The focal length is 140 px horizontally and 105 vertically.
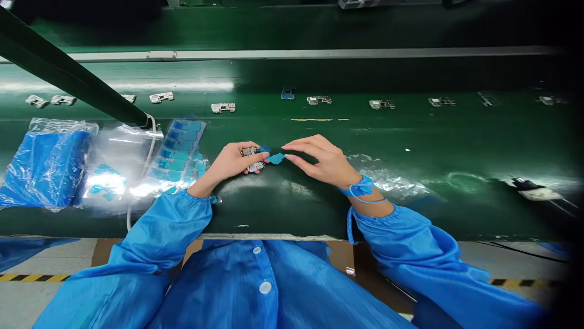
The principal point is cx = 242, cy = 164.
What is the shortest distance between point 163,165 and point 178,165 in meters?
0.036

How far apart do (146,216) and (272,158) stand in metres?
0.275

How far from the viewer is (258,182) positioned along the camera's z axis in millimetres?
336

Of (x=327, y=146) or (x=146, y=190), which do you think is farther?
(x=146, y=190)

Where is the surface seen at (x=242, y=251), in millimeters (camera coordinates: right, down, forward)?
(1, 266, 327)

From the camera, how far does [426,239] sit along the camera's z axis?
0.241m

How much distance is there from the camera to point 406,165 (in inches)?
14.10

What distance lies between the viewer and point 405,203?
33.5cm

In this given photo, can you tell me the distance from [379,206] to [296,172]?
0.160 m

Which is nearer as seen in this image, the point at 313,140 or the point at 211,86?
the point at 313,140

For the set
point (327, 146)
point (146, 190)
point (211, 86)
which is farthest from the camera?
point (211, 86)

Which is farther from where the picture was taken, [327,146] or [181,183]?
[181,183]

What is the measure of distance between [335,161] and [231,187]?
0.225 metres

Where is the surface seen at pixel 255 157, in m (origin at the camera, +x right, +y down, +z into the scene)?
(0.027, -0.018, 0.286)

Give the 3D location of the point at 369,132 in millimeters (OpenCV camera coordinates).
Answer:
(338, -111, 378)

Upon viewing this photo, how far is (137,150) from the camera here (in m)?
0.366

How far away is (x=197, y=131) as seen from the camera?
1.245ft

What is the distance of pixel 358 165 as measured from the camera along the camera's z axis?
352 mm

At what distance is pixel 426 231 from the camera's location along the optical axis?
245 mm

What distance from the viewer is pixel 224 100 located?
1.357ft

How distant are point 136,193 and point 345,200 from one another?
48.0 cm

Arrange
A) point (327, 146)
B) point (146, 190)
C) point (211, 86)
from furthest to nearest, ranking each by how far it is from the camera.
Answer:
point (211, 86)
point (146, 190)
point (327, 146)

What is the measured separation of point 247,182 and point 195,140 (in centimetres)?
19.7
